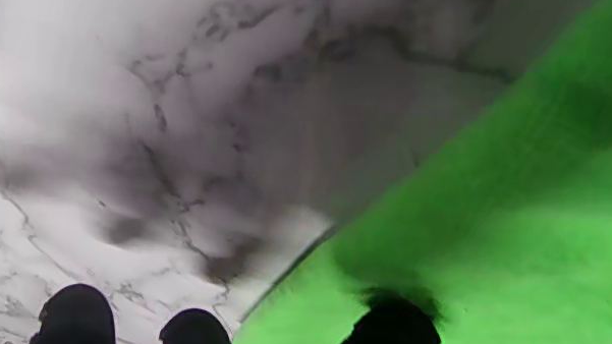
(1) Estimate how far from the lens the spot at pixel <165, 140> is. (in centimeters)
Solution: 12.5
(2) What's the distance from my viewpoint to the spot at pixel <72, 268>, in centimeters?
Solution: 22.0
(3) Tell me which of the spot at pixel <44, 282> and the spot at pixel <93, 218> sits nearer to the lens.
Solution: spot at pixel <93, 218>
